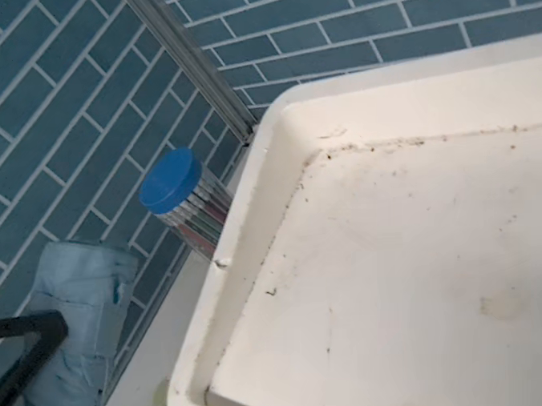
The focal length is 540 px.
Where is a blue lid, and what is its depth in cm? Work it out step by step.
Pixel: (174, 174)
Endpoints: (146, 208), (194, 155)
Size in pixels = √((194 - 146)² + (208 - 155)²) = 72 px
Real size ≈ 6.7 cm
Depth = focal length · real size / size in pixels = 540 · 6.7 / 72 = 50.2 cm
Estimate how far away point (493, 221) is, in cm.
25.0
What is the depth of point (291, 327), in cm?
27.7
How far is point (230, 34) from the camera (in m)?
0.817
